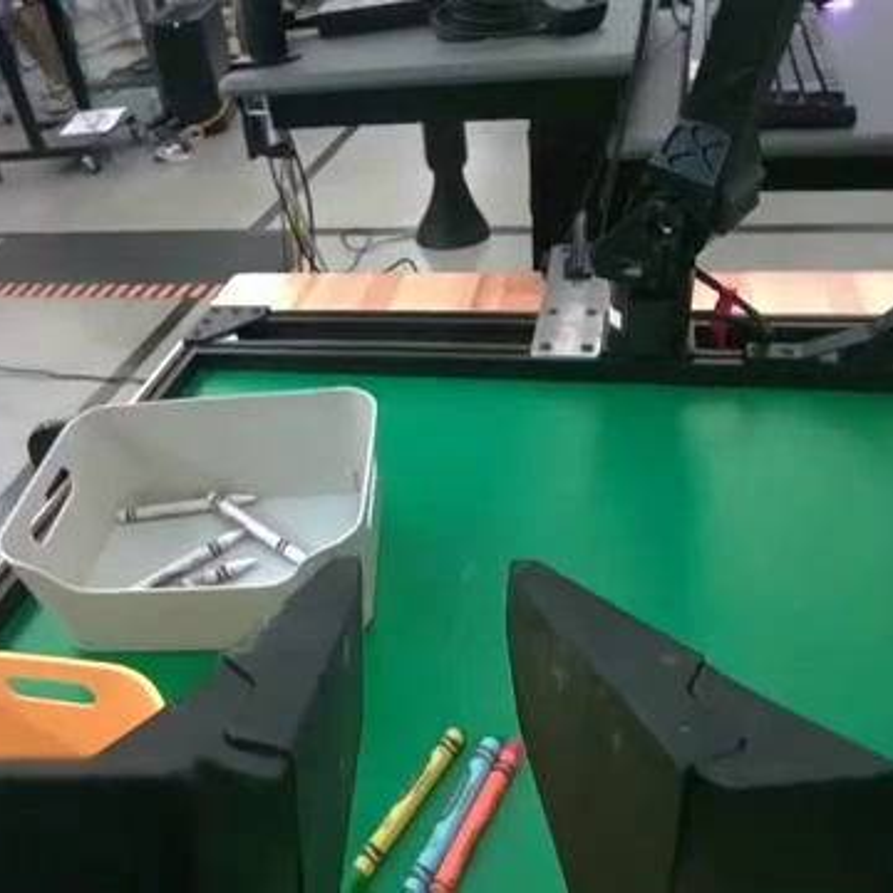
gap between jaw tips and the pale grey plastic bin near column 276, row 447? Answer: Something like 405 millimeters.
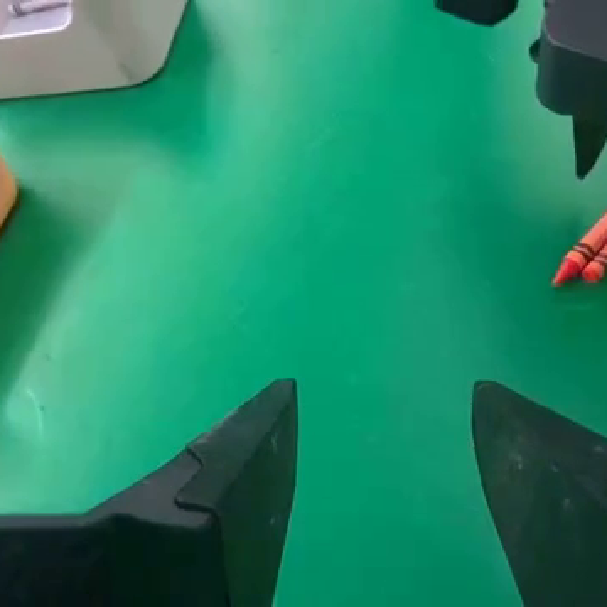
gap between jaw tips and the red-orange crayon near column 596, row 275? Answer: Something like 193 millimeters.
